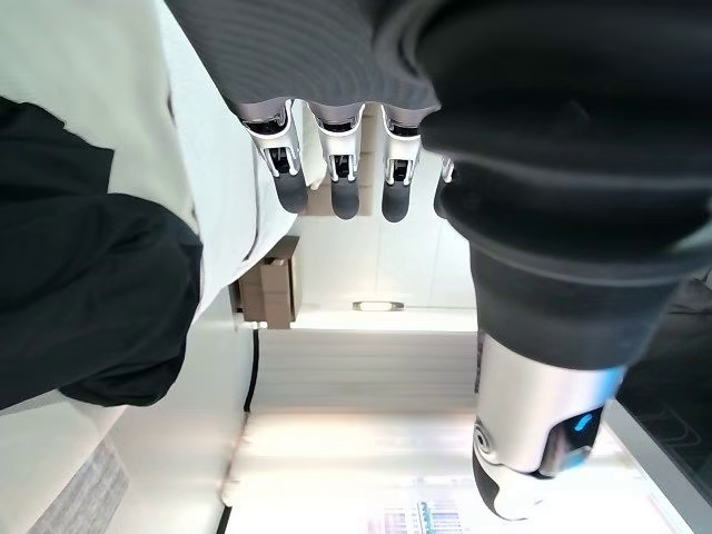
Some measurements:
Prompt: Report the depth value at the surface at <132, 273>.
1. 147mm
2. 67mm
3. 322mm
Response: 3.

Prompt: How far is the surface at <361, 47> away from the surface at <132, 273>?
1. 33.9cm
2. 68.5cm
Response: 1.

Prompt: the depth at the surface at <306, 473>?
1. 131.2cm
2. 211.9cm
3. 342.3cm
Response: 2.

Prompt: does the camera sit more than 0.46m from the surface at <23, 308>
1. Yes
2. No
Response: 2.

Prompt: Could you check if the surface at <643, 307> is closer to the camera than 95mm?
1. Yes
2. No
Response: 1.

